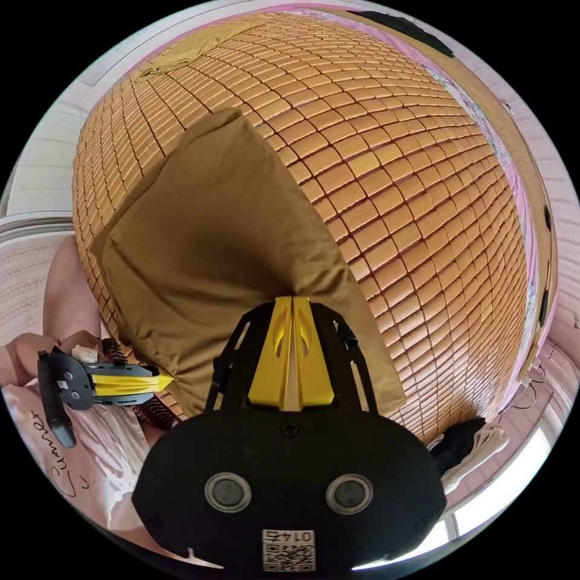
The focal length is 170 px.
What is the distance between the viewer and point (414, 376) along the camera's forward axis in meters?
0.211

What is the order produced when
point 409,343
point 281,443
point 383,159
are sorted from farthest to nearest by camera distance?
point 409,343 → point 383,159 → point 281,443

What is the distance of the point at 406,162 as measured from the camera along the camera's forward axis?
148mm

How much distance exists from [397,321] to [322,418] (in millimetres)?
196

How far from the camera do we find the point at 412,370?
8.23 inches

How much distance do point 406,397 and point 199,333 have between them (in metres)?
0.338

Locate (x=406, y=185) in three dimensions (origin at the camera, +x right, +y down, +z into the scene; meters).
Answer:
(0.141, -0.134, 0.151)

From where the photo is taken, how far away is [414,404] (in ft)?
0.741

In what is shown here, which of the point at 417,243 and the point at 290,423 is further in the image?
the point at 417,243

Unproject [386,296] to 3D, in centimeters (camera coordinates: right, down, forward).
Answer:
(11.6, 0.0, 18.8)

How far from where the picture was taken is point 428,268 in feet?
0.581

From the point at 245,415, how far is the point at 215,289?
15.4cm

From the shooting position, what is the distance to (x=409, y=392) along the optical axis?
0.218m

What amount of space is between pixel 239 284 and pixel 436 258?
0.253 meters

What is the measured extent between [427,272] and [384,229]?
0.086m

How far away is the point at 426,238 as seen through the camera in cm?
16.8

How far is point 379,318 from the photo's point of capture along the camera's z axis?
19.4cm

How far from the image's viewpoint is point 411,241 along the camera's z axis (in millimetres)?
170

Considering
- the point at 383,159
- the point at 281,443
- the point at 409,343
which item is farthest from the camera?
the point at 409,343

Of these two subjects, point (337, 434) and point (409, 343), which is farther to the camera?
point (409, 343)

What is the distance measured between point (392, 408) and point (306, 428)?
293 mm

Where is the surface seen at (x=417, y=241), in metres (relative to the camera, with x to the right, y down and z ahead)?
(0.156, -0.068, 0.169)

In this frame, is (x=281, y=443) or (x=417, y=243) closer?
(x=281, y=443)
